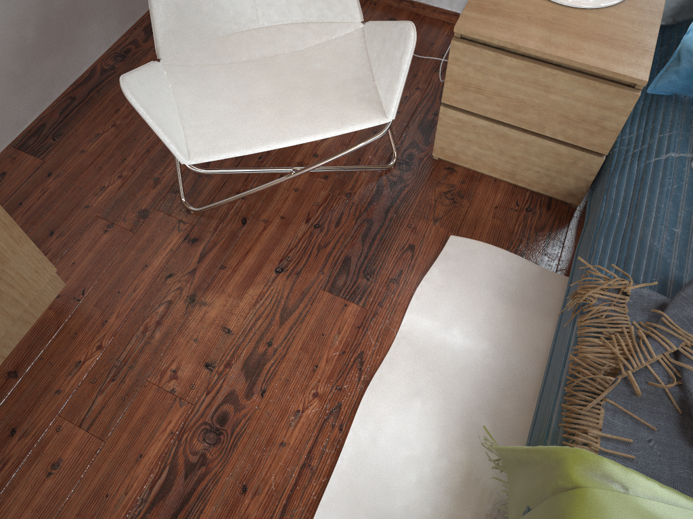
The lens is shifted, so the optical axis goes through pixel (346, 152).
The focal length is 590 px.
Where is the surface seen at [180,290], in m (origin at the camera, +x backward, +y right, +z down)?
(-1.52, -0.43, 0.36)

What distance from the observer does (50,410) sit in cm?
134

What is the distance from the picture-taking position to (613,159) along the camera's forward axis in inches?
59.2

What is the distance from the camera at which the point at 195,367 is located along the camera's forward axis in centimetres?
140

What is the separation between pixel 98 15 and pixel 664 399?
191cm

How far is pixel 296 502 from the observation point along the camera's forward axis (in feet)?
4.02

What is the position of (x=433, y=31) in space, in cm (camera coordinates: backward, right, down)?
(-212, 31, -44)

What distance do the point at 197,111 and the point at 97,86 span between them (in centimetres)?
69

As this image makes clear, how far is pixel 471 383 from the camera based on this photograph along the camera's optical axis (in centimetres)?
135

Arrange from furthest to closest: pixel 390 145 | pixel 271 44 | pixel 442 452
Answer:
pixel 390 145, pixel 271 44, pixel 442 452

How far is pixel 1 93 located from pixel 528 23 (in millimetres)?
1487

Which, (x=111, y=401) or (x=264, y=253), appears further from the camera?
(x=264, y=253)

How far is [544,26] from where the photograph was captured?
53.2 inches

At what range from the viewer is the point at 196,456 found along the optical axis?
1.28 metres

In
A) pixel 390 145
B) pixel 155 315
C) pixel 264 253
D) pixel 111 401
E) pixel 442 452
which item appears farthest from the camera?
pixel 390 145

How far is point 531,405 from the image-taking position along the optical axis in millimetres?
1333

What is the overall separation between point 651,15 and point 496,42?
1.24ft

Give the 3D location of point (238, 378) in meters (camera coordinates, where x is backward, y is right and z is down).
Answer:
(-1.38, -0.25, 0.53)

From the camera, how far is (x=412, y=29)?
1.41 meters

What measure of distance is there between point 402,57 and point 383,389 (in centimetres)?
77

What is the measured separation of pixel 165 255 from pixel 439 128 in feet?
2.68

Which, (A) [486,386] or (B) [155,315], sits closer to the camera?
(A) [486,386]

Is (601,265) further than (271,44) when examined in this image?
No
